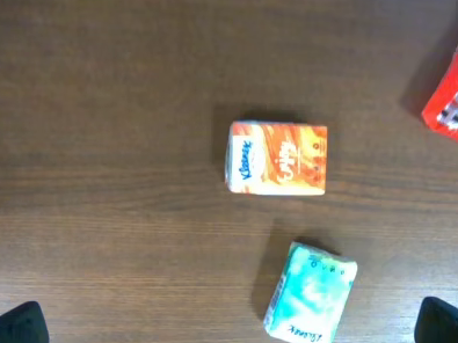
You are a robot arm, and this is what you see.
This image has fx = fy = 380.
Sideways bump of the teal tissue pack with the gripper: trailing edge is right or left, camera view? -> Left
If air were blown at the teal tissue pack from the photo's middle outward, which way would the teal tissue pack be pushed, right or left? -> Right
